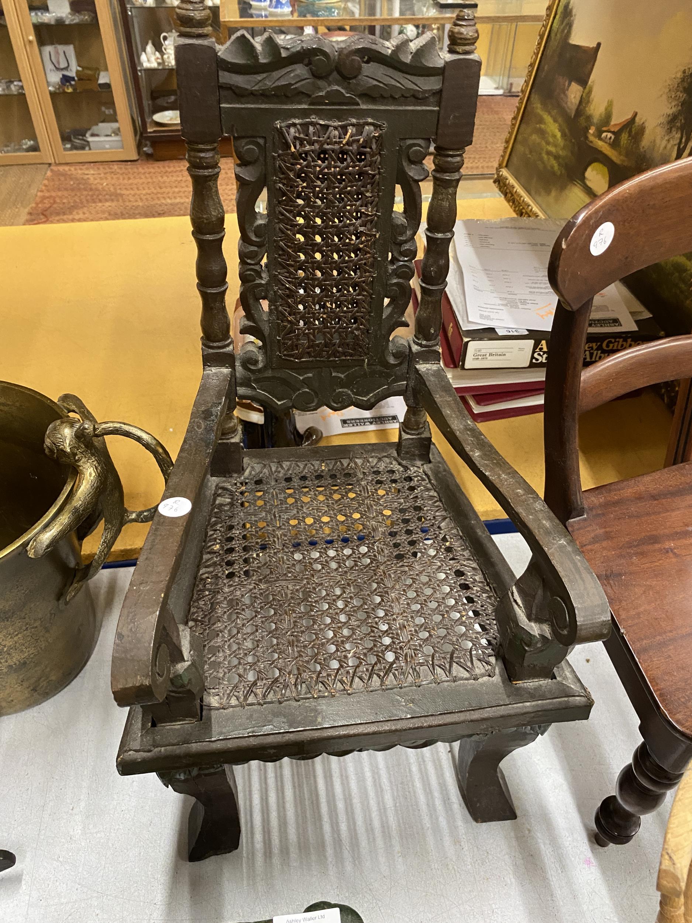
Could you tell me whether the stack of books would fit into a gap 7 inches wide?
Nope
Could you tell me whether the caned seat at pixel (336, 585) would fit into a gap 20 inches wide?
Yep
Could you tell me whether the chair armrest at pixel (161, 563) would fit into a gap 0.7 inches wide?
Nope
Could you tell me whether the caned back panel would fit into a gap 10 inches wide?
Yep
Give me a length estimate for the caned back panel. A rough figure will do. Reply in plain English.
My estimate is 13 inches.
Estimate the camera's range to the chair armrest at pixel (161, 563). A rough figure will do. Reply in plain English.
That's 27 inches.
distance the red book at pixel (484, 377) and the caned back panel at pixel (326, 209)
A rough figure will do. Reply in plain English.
That's roughly 17 inches.
